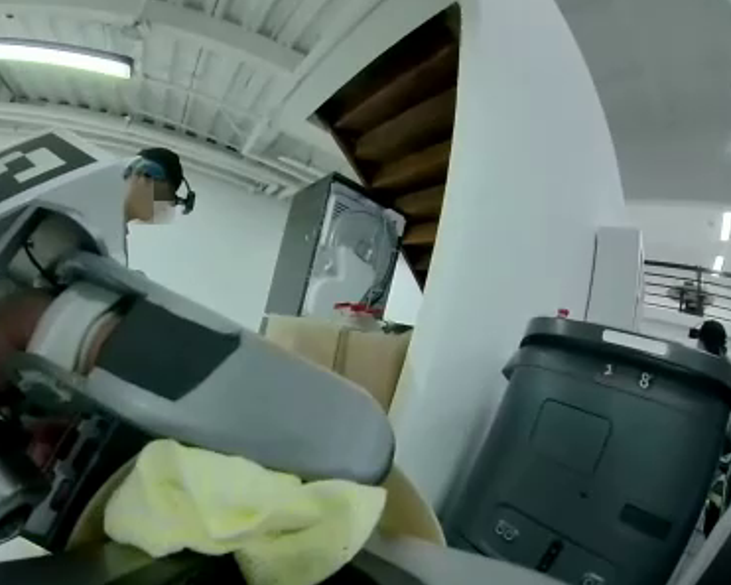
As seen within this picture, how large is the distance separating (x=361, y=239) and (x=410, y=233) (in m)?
1.026

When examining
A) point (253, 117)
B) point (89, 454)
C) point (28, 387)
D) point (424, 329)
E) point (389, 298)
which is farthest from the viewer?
point (253, 117)

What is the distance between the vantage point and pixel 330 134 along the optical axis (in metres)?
2.305

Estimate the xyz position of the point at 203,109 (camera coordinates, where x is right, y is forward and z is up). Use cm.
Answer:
(-134.3, 239.2, 178.4)

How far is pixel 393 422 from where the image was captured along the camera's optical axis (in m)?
0.791

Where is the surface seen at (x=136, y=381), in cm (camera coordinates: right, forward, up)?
(-5.9, 6.0, -2.1)

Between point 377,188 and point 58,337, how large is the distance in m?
2.590

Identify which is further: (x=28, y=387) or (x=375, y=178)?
(x=375, y=178)

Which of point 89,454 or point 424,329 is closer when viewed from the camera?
point 89,454

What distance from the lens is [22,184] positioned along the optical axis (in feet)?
0.225

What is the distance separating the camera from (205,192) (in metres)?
2.967

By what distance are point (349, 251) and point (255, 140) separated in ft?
5.018

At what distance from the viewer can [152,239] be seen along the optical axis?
2603 mm

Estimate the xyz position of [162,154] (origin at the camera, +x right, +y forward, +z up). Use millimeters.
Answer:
(-633, 840, 504)

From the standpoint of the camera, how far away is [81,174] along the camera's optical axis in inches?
3.26

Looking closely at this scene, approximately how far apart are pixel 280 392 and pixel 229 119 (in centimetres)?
309.3

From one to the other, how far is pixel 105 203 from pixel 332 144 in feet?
8.636

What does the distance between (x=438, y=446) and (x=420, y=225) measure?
2.028 m

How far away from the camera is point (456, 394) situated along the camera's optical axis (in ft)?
2.801

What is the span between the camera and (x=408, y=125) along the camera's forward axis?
6.542 feet

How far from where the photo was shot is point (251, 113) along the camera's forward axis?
241.4 cm

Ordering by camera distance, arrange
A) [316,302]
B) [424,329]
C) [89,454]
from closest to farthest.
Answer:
[89,454] < [424,329] < [316,302]

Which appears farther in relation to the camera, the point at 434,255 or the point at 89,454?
the point at 434,255
